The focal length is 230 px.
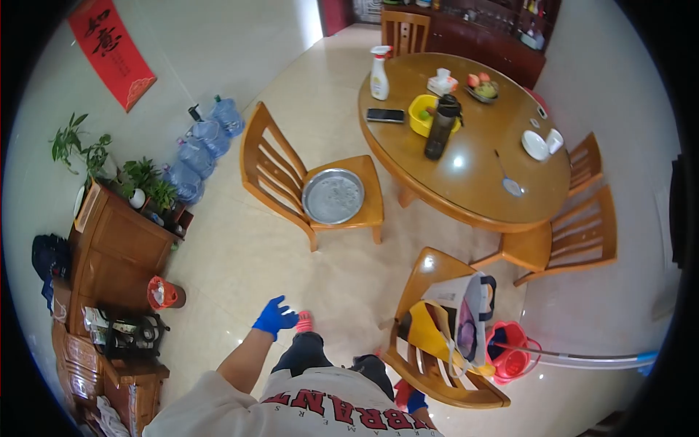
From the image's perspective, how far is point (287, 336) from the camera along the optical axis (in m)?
1.205

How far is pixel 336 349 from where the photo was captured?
1197 millimetres

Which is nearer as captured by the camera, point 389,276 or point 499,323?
point 499,323

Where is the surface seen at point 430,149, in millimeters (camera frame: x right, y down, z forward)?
(315, -236, 760)

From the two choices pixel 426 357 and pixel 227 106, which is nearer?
pixel 426 357

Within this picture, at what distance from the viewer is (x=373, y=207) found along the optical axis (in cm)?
108.3

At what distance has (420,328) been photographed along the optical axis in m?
0.612

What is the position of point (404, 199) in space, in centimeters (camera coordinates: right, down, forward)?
(41.9, -9.8, 155.3)

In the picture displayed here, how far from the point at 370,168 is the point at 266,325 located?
0.923 meters

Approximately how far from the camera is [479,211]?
2.490 feet

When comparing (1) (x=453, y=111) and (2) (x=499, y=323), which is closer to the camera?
(1) (x=453, y=111)

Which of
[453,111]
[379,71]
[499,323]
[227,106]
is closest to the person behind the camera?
[453,111]

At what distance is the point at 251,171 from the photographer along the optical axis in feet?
2.386

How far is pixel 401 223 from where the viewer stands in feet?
4.891

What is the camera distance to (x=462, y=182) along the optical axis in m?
0.759

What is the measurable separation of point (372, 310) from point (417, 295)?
0.437 metres

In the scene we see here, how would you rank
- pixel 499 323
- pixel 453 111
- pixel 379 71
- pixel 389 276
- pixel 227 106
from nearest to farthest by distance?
pixel 453 111
pixel 379 71
pixel 499 323
pixel 389 276
pixel 227 106

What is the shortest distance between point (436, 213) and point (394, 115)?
781 millimetres

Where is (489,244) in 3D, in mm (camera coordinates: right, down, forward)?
(1162, 245, 1527)

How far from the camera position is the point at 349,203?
107.4 cm

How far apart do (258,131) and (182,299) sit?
5.059ft

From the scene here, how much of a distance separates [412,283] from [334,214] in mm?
480

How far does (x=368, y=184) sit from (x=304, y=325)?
92.1 centimetres
